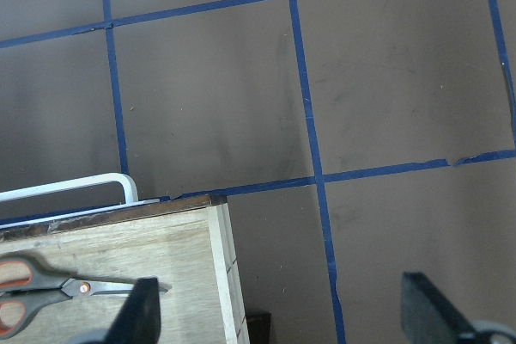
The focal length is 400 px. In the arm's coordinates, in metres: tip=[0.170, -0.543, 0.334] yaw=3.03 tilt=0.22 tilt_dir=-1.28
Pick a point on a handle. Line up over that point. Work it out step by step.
Handle: pixel (27, 303)
Where the gripper would land: (285, 212)
Error right in the image: about -0.250 m
Error up in the image: about -0.073 m
Image right, in the arm's axes = (cos(yaw), sin(yaw)) = (cos(3.03), sin(3.03)) = (-0.994, 0.111)
Image up, in the arm's axes = (-sin(yaw), cos(yaw)) = (-0.111, -0.994)
Move = error right * image right + error up * image up = -0.250 * (-0.994, 0.111) + (-0.073) * (-0.111, -0.994) = (0.257, 0.045) m
Target = tip + move = (0.170, -0.543) + (0.257, 0.045) = (0.427, -0.498) m
Distance to move = sqrt(0.257^2 + 0.045^2) = 0.261 m
Lined up before moving (within 0.02 m)? 0.261 >= 0.02, so no
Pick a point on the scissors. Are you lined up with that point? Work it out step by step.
Scissors: pixel (32, 285)
Where the gripper would land: (285, 212)
Error right in the image: about -0.246 m
Error up in the image: about -0.057 m
Image right, in the arm's axes = (cos(yaw), sin(yaw)) = (cos(3.03), sin(3.03)) = (-0.994, 0.111)
Image up, in the arm's axes = (-sin(yaw), cos(yaw)) = (-0.111, -0.994)
Move = error right * image right + error up * image up = -0.246 * (-0.994, 0.111) + (-0.057) * (-0.111, -0.994) = (0.251, 0.029) m
Target = tip + move = (0.170, -0.543) + (0.251, 0.029) = (0.421, -0.514) m
Distance to move = sqrt(0.251^2 + 0.029^2) = 0.253 m
Lined up (within 0.02 m)? 0.253 >= 0.02, so no
